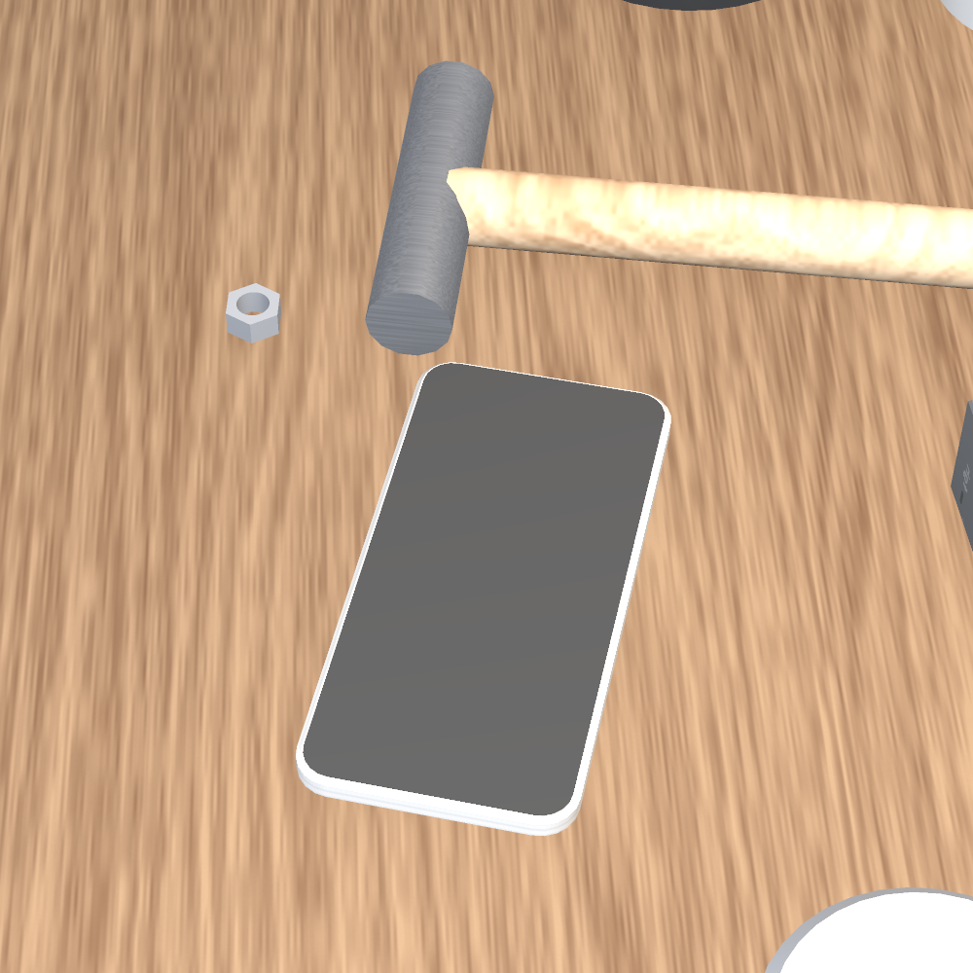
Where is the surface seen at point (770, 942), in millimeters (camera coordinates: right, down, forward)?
(73, 117, 688)

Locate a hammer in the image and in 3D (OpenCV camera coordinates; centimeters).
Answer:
(614, 221), at (4.0, -8.3, 83.8)

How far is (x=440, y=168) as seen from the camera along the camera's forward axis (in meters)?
0.846

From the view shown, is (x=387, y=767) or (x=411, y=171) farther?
(x=411, y=171)

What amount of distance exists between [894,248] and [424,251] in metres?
0.146

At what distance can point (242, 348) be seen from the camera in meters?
0.829

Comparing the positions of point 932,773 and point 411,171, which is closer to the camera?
point 932,773

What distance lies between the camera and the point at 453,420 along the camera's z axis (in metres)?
0.798

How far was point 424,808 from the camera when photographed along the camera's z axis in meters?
0.709

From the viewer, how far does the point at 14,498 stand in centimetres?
78.8

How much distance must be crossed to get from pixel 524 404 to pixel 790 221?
0.106 meters

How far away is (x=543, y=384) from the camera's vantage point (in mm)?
808

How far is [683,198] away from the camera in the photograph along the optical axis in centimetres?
83.8

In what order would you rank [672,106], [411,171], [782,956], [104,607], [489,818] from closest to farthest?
[782,956] < [489,818] < [104,607] < [411,171] < [672,106]

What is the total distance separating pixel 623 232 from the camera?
83.8cm

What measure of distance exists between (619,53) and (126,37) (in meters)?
0.171

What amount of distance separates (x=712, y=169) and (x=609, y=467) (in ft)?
0.478

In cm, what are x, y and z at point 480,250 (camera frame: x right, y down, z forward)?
(-0.2, -7.6, 85.9)
